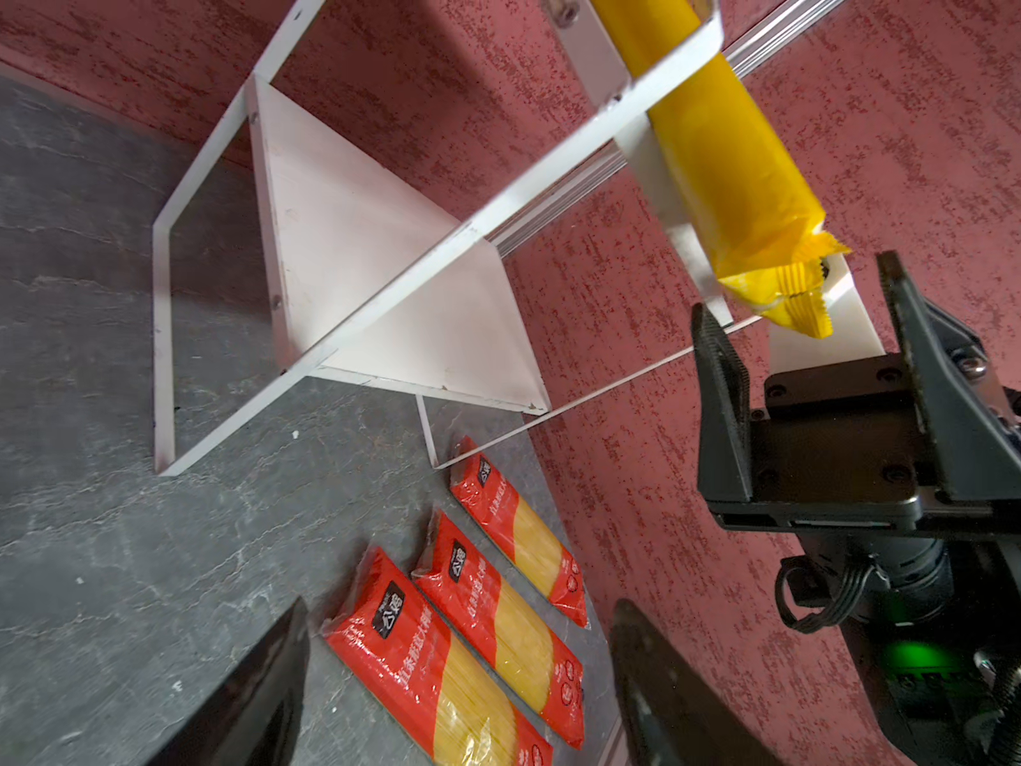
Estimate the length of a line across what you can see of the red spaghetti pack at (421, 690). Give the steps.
Real size ~ 8.6 cm
Endpoints: (392, 715), (468, 650)
Size in pixels = sqrt((468 - 392)**2 + (715 - 650)**2) = 100 px
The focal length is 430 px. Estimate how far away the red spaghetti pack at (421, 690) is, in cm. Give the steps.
Distance from the camera = focal length * real size / size in pixels = 430 * 8.6 / 100 = 37.0 cm
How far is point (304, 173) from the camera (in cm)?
27.7
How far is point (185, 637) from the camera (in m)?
0.27
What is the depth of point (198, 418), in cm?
32.6
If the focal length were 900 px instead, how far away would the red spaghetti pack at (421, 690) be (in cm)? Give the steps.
Distance from the camera = focal length * real size / size in pixels = 900 * 8.6 / 100 = 77.4 cm
